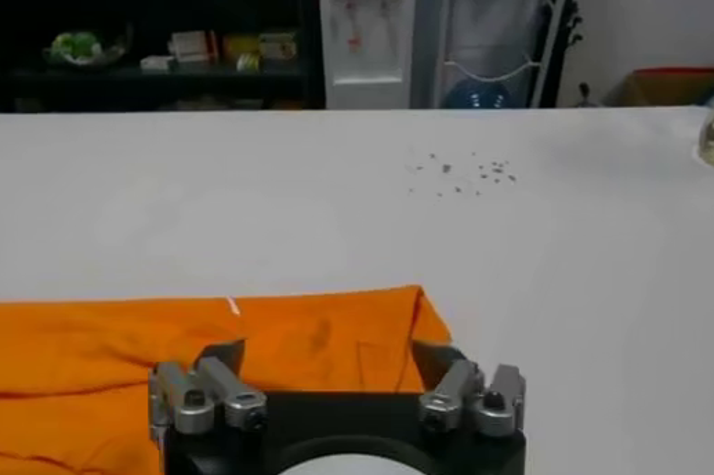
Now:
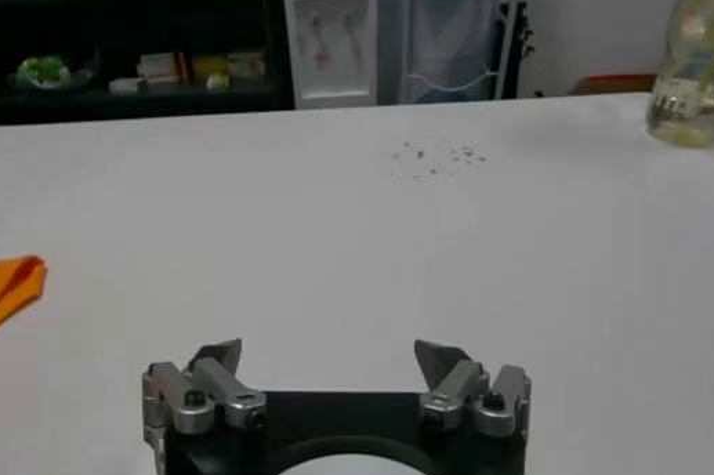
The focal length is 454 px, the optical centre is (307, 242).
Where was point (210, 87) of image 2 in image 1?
[240, 68]
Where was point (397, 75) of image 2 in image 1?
[432, 63]
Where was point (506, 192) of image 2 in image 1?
[535, 218]
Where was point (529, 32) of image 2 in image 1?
[578, 19]
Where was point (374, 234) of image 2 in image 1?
[392, 257]
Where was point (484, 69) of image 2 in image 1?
[525, 59]
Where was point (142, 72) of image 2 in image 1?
[174, 50]
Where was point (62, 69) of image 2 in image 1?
[95, 46]
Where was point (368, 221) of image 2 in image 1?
[386, 242]
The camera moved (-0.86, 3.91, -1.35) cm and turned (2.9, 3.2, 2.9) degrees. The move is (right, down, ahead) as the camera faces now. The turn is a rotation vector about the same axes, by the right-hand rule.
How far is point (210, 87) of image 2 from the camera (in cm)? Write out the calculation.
Match in image 1: (240, 68)
Lens distortion: small
Without the rotation = (240, 68) rotated by (-2.9, -3.2, -2.9) degrees = (207, 96)
Parallax in y = 96 - 87 = 9 px, too small to triangulate
Depth by eye ~ 176.3 cm
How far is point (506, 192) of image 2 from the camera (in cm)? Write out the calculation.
Match in image 1: (535, 218)
Lens distortion: small
Without the rotation = (535, 218) rotated by (-2.9, -3.2, -2.9) degrees = (503, 231)
Parallax in y = 231 - 192 = 39 px
Pixels from centre = 231 - 242 = -11 px
Depth = (focal length * move down - pixels from centre * move ahead) / parallax = (454 * 3.91 - (-11) * (-1.35)) / 39 = (1775.14 - 14.85) / 39 = 1760.29 / 39 = 45.1 cm
